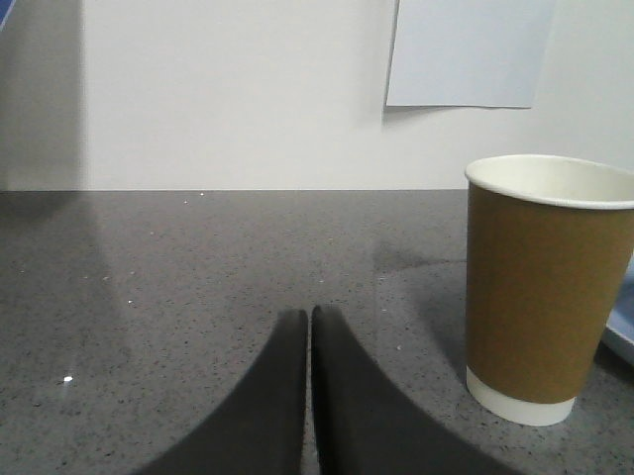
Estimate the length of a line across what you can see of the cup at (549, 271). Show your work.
Real size: about 14.8 cm
Opposite edges: (549, 155), (549, 425)
Size in pixels = 425 - 155 = 270 px
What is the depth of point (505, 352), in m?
0.254
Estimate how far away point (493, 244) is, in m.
0.240
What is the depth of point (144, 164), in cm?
64.7
